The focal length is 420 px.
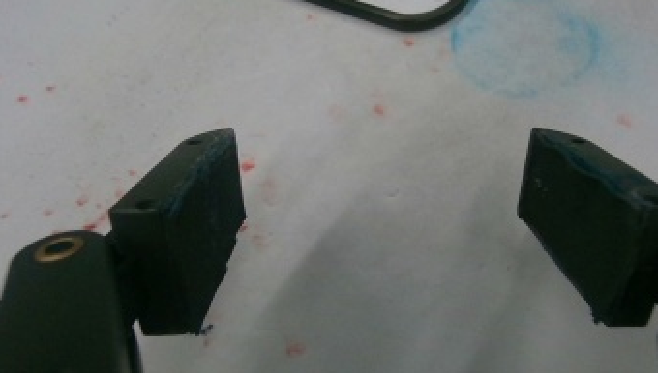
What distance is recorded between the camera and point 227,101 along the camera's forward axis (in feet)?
0.493

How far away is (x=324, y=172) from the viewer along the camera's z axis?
0.419ft

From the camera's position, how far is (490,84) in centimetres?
12.7

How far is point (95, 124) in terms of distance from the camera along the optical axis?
16.1cm

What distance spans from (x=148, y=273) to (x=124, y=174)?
0.081 meters

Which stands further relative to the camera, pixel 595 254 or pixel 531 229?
pixel 531 229

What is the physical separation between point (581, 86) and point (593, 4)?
34mm

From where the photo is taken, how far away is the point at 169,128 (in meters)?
0.151

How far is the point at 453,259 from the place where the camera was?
0.350 feet

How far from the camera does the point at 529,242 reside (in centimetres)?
10.4

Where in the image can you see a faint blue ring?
(527,41)

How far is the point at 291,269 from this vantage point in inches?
4.60

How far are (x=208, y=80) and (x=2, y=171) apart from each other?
82 millimetres

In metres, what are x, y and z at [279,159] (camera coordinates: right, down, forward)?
(-0.015, -0.009, 0.134)

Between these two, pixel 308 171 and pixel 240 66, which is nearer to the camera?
pixel 308 171

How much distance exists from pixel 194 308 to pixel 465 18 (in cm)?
12.4

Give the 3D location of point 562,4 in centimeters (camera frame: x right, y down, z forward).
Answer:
(7.7, -6.1, 13.3)

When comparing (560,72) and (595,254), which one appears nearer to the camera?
(595,254)
